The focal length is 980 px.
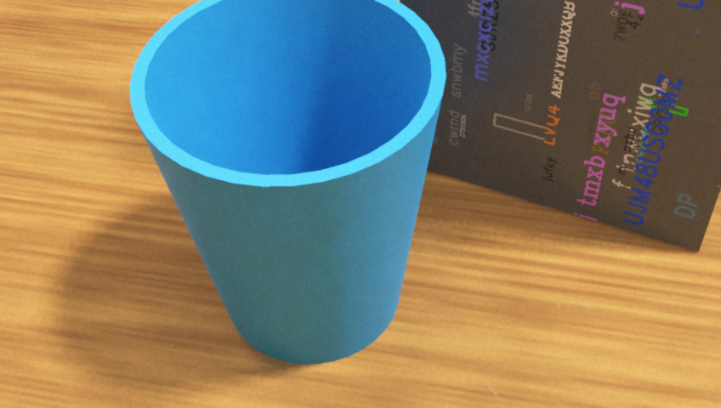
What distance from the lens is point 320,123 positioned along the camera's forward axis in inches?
9.93

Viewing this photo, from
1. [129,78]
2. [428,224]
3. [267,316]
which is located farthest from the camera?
[129,78]

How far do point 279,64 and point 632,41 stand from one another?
0.275ft

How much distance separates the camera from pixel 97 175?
0.296m

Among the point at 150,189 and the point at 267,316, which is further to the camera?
the point at 150,189

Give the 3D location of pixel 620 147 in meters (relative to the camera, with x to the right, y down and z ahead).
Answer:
(0.067, -0.015, 0.254)

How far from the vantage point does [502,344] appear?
251 millimetres

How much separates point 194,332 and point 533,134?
0.341 feet

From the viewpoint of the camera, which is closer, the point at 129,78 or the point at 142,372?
the point at 142,372

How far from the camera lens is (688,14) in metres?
0.218

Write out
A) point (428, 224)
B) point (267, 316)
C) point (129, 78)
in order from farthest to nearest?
point (129, 78) → point (428, 224) → point (267, 316)

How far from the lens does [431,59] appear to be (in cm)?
20.8

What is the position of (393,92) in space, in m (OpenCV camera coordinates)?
(0.008, -0.026, 0.233)

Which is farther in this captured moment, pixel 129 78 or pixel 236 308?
pixel 129 78

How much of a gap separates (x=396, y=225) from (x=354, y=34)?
0.049 meters

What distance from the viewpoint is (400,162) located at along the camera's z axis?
195mm

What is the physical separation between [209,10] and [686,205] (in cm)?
13.2

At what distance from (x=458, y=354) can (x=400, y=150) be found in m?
0.078

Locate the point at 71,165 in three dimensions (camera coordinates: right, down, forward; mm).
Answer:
(-88, -12, 299)

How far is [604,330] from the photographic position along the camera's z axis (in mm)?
253

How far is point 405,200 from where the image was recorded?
210mm

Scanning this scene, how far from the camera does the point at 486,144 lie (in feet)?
0.898
